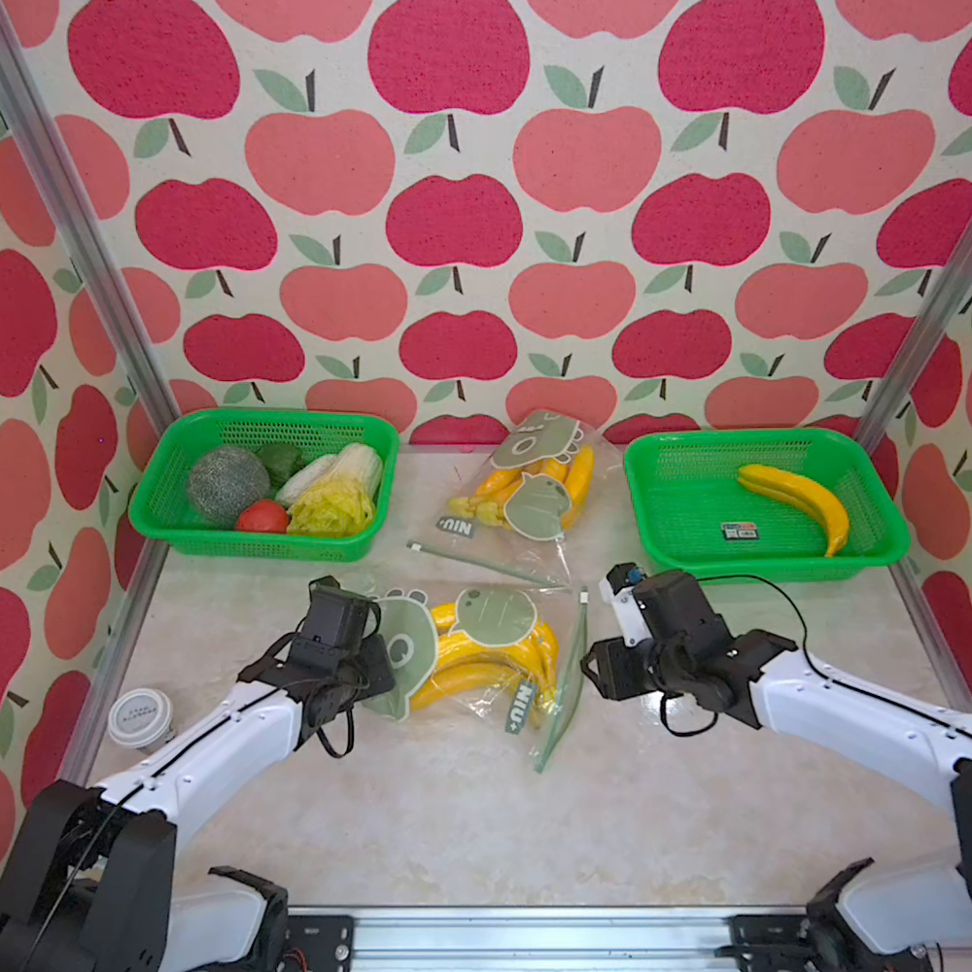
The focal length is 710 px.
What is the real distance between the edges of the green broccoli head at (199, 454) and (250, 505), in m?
0.104
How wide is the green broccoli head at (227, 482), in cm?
11.4
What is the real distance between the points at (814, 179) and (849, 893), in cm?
83.7
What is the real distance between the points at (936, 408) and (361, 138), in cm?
92.1
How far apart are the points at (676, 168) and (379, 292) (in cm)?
43.8
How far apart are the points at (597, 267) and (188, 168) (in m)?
0.561
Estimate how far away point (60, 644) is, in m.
0.900
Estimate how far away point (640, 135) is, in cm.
89.3
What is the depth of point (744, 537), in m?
1.109
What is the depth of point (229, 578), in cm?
107.1
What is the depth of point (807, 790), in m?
0.871
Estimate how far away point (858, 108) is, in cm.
86.4
